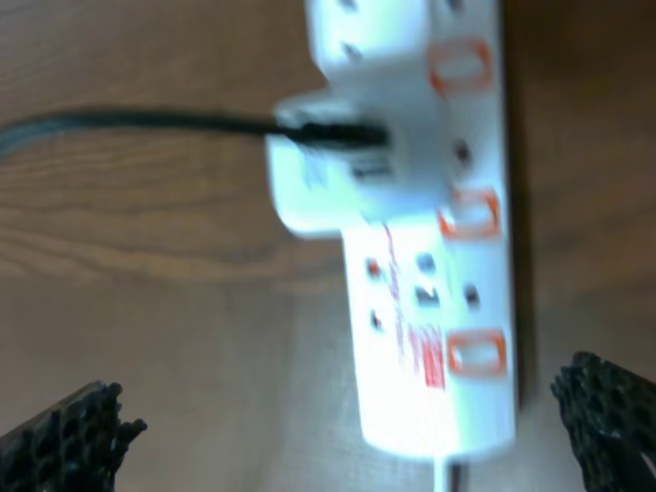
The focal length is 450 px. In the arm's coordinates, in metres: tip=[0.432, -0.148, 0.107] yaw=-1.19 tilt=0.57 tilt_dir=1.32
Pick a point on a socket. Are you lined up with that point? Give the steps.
Socket: pixel (427, 295)
Spot straight below the gripper: (433, 309)
Gap right in the picture ≈ -0.002 m
Gap up in the picture ≈ 0.005 m
Picture right, in the arm's axes = (cos(yaw), sin(yaw)) = (cos(-1.19), sin(-1.19)) = (0.372, -0.928)
Picture up, in the arm's axes = (-sin(yaw), cos(yaw)) = (0.928, 0.372)
Move = gap right · picture right + gap up · picture up = -0.002 · (0.372, -0.928) + 0.005 · (0.928, 0.372) = (0.004, 0.004) m
Goal = tip + move = (0.432, -0.148) + (0.004, 0.004) = (0.436, -0.144) m
Distance to move = √(0.004² + 0.004²) = 0.006 m
Lined up (within 0.02 m)? 0.006 < 0.02, so yes
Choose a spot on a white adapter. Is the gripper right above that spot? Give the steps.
White adapter: pixel (327, 179)
Spot straight below the gripper: (433, 309)
Gap right in the picture ≈ -0.032 m
Gap up in the picture ≈ 0.050 m
Picture right, in the arm's axes = (cos(yaw), sin(yaw)) = (cos(-1.19), sin(-1.19)) = (0.372, -0.928)
Picture up, in the arm's axes = (-sin(yaw), cos(yaw)) = (0.928, 0.372)
Move = gap right · picture right + gap up · picture up = -0.032 · (0.372, -0.928) + 0.050 · (0.928, 0.372) = (0.034, 0.048) m
Goal = tip + move = (0.432, -0.148) + (0.034, 0.048) = (0.466, -0.100) m
Distance to move = √(0.034² + 0.048²) = 0.059 m
Lined up (within 0.02 m)? 0.059 ≥ 0.02, so no
